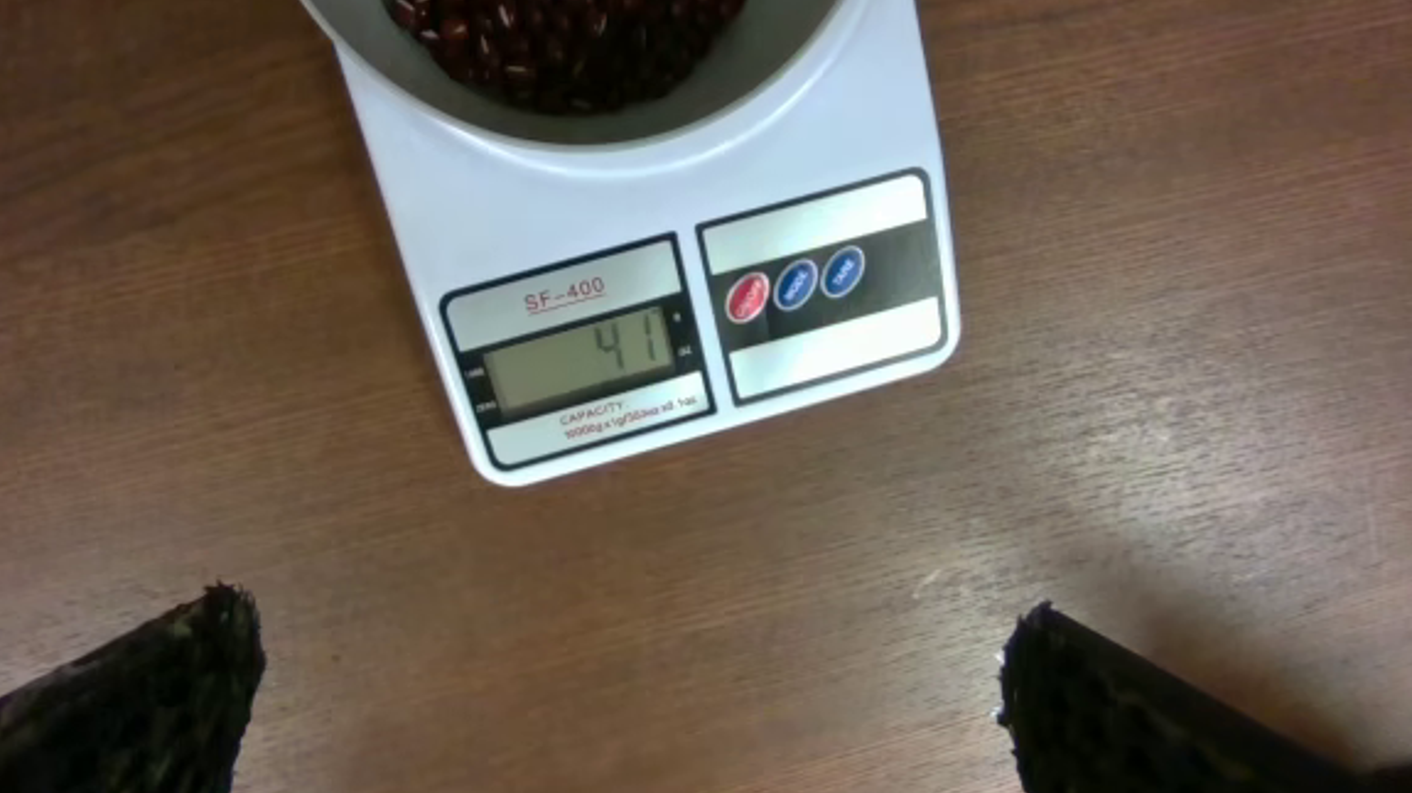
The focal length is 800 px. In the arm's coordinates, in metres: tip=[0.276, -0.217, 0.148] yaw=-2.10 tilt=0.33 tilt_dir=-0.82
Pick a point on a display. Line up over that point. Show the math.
Display: at (615, 352)
Where the gripper would land: (596, 412)
Error right in the image ≈ 0.006 m
Error up in the image ≈ 0.018 m
Image right, in the arm's axes = (cos(yaw), sin(yaw)) = (cos(-2.10), sin(-2.10)) = (-0.505, -0.863)
Image up, in the arm's axes = (-sin(yaw), cos(yaw)) = (0.863, -0.505)
Move = error right × image right + error up × image up = 0.006 × (-0.505, -0.863) + 0.018 × (0.863, -0.505) = (0.013, -0.014) m
New position = tip + move = (0.276, -0.217) + (0.013, -0.014) = (0.289, -0.231) m
Distance to move = √(0.013² + (-0.014)²) = 0.019 m
Lined up to begin with (within 0.02 m)? 0.019 < 0.02, so yes
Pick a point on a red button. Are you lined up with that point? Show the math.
Red button: at (752, 290)
Where the gripper would land: (596, 412)
Error right in the image ≈ 0.045 m
Error up in the image ≈ 0.037 m
Image right, in the arm's axes = (cos(yaw), sin(yaw)) = (cos(-2.10), sin(-2.10)) = (-0.505, -0.863)
Image up, in the arm's axes = (-sin(yaw), cos(yaw)) = (0.863, -0.505)
Move = error right × image right + error up × image up = 0.045 × (-0.505, -0.863) + 0.037 × (0.863, -0.505) = (0.009, -0.058) m
New position = tip + move = (0.276, -0.217) + (0.009, -0.058) = (0.285, -0.275) m
Distance to move = √(0.009² + (-0.058)²) = 0.059 m
Lined up (within 0.02 m)? 0.059 ≥ 0.02, so no
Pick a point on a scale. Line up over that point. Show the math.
Scale: at (686, 286)
Where the gripper would land: (596, 412)
Error right in the image ≈ 0.024 m
Error up in the image ≈ 0.037 m
Image right, in the arm's axes = (cos(yaw), sin(yaw)) = (cos(-2.10), sin(-2.10)) = (-0.505, -0.863)
Image up, in the arm's axes = (-sin(yaw), cos(yaw)) = (0.863, -0.505)
Move = error right × image right + error up × image up = 0.024 × (-0.505, -0.863) + 0.037 × (0.863, -0.505) = (0.020, -0.039) m
New position = tip + move = (0.276, -0.217) + (0.020, -0.039) = (0.296, -0.256) m
Distance to move = √(0.020² + (-0.039)²) = 0.044 m
Lined up to begin with (within 0.02 m)? 0.044 ≥ 0.02, so no
